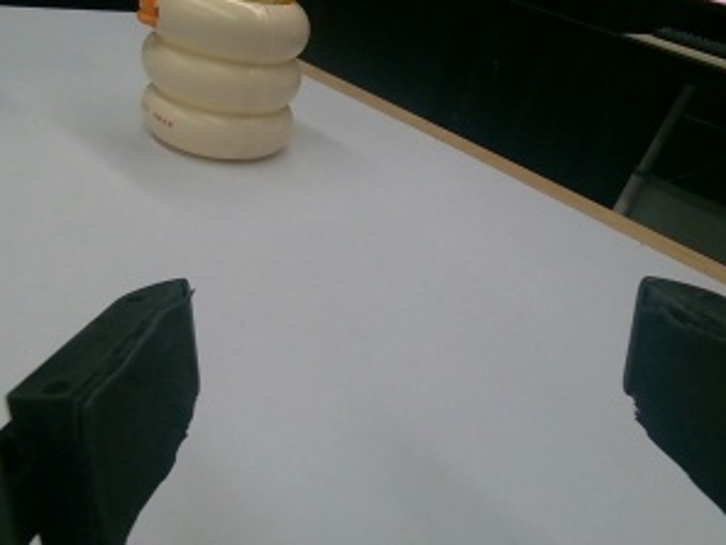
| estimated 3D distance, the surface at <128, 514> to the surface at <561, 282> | 300 millimetres |
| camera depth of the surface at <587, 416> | 232 millimetres |
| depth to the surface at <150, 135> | 363 millimetres |
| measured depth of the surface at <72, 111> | 364 millimetres |
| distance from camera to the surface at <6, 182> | 276 millimetres |
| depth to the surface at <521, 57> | 1513 millimetres |
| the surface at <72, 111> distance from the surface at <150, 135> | 58 millimetres |
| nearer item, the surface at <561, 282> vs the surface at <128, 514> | the surface at <128, 514> |
